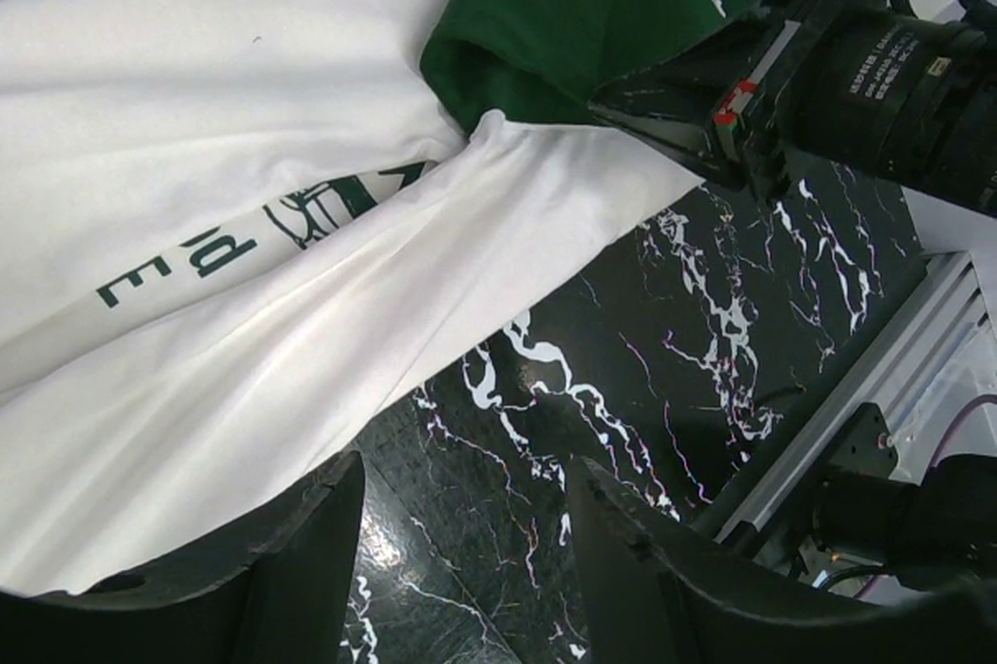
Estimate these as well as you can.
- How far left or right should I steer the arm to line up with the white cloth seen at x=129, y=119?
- Left: 15 centimetres
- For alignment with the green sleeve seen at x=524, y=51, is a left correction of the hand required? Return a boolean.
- False
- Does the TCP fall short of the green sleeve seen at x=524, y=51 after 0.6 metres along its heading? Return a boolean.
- False
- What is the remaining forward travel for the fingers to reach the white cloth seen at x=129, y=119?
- ~18 centimetres
